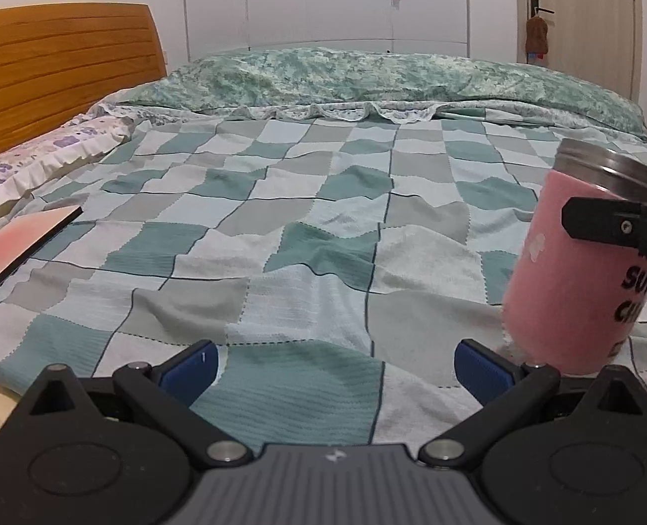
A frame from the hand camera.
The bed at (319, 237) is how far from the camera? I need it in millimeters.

361 millimeters

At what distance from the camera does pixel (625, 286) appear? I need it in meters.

0.131 meters

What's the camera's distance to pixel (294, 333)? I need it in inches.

9.2 inches

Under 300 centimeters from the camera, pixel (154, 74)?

yes

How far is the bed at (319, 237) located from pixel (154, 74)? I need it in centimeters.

177.4 centimeters

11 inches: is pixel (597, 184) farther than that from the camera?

no

